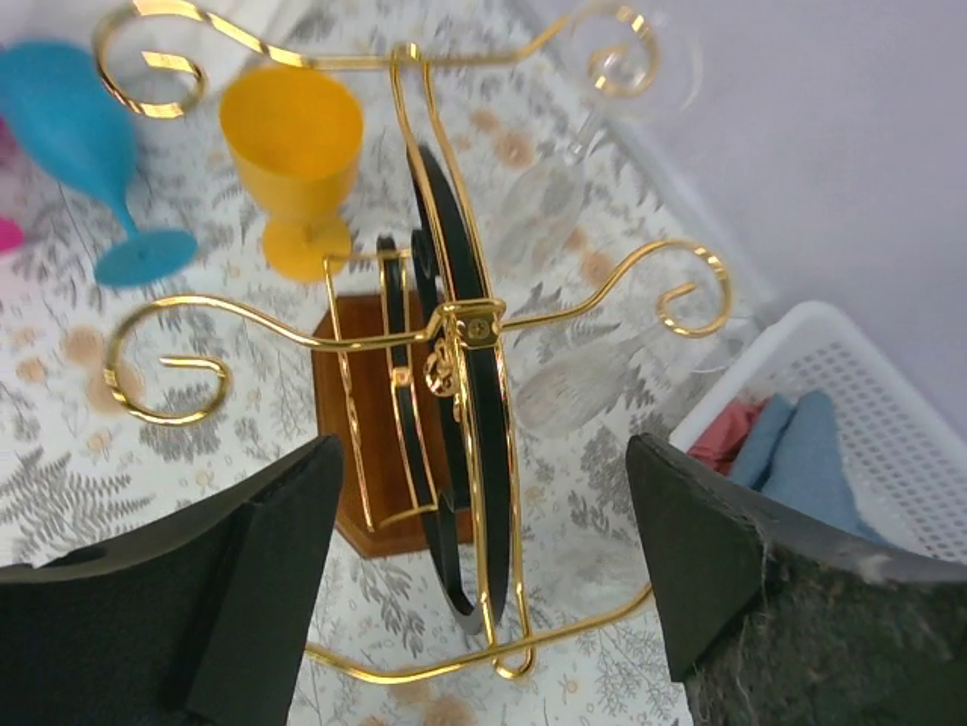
[request] need width of the yellow goblet
[reply] 0.074 metres
[request] how far is the white basket at (904, 460) from the yellow goblet at (290, 120) in real life
[reply] 0.572 metres
[request] For this image, determine the depth of the yellow goblet.
[reply] 0.378 metres
